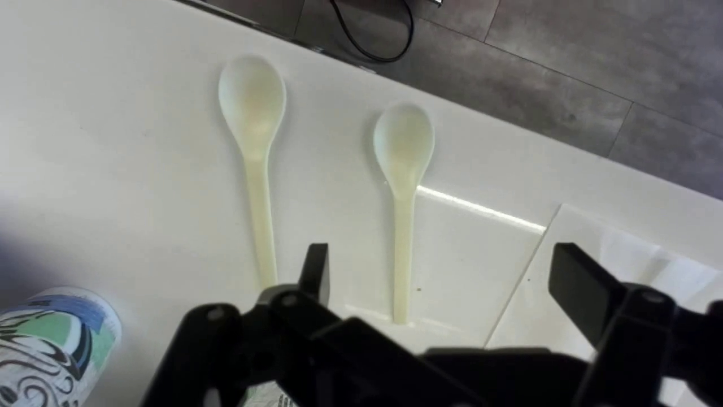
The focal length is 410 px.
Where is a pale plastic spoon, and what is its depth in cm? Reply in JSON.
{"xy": [403, 130], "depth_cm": 25.1}
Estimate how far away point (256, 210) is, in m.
0.252
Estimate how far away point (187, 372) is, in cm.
8.8
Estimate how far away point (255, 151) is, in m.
0.240
